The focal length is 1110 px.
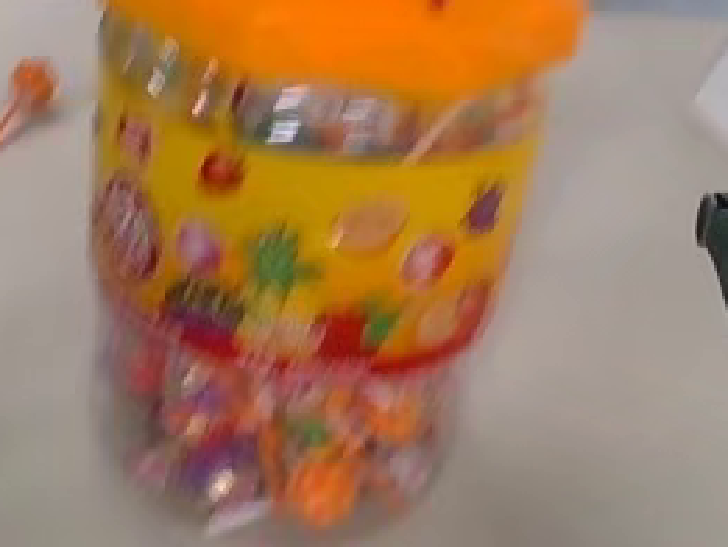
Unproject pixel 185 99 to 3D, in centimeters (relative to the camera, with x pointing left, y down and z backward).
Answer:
(4.5, -4.4, -27.4)

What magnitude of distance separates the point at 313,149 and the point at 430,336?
75 mm

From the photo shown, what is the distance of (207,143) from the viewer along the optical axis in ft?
0.906

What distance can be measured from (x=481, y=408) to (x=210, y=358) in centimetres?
13.6

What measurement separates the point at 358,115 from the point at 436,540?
159mm

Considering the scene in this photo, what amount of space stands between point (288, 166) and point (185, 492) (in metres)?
0.125

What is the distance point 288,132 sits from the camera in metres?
0.271

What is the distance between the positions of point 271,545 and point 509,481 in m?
0.088

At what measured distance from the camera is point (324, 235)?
0.287 metres

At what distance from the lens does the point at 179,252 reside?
296mm

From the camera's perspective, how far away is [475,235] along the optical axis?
30.9cm

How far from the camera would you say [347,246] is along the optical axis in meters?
0.290

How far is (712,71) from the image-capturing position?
67.7 cm

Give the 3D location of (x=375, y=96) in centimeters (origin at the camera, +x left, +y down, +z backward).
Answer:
(-0.3, -4.4, -26.9)

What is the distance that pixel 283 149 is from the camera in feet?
0.897

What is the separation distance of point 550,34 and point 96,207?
14.1 cm

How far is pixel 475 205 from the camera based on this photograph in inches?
11.87

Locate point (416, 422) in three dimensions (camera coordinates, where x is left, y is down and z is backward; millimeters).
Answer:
(-16, 45, -348)
